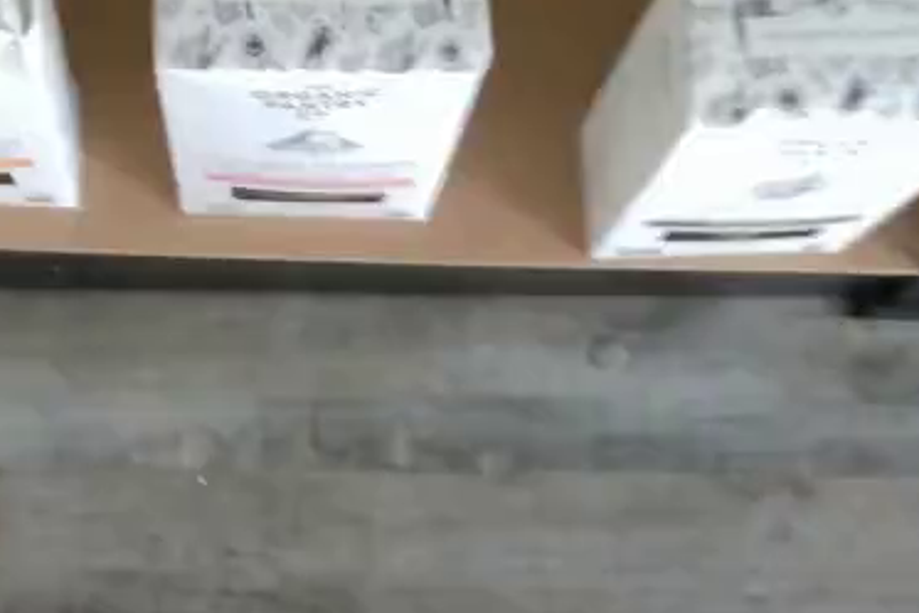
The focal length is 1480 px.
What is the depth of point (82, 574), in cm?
77.2
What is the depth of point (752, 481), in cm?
78.1
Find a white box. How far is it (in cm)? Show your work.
Position in the image: (321, 40)
Edge pixels: (158, 65), (489, 65)
Size in pixels = 489 − 158 = 331 px
Real size ≈ 12.0 cm
Depth = focal length × real size / size in pixels = 1480 × 12.0 / 331 = 53.7 cm
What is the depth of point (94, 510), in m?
0.78
